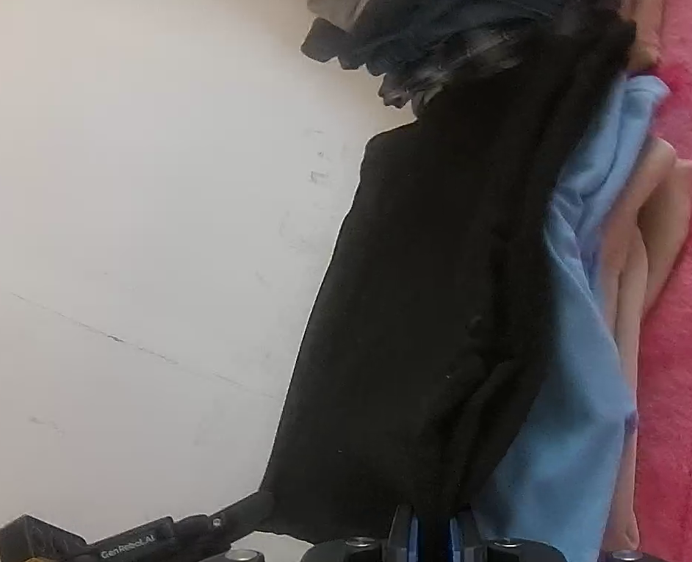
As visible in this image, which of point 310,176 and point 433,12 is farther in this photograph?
point 310,176

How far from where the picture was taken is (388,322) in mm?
240

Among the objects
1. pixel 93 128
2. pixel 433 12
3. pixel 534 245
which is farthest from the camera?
pixel 93 128

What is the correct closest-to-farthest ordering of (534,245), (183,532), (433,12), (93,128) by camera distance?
(534,245) < (183,532) < (433,12) < (93,128)

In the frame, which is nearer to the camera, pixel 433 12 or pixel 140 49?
pixel 433 12

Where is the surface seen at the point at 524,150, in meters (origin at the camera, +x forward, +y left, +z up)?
(0.196, -0.065, 0.051)

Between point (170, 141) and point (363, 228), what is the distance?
32.96 inches

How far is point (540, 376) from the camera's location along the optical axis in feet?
0.465

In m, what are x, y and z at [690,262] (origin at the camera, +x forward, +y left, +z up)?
(0.202, -0.144, 0.013)

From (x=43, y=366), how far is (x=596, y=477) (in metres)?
0.976

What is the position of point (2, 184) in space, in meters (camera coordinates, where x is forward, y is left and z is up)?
(0.904, 0.663, 0.216)

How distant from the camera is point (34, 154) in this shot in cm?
93.7

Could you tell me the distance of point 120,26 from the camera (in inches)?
40.84

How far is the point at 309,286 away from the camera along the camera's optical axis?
1095mm

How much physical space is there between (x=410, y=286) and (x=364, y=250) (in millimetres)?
78

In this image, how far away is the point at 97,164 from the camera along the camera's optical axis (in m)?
0.979

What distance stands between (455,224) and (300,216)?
2.967 feet

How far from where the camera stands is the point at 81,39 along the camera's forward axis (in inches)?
39.43

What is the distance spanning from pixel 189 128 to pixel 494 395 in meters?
1.048

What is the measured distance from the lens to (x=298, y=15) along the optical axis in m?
1.193

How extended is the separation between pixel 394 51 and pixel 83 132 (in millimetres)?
811

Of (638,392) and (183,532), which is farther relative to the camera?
(183,532)

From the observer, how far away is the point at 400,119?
1253 millimetres
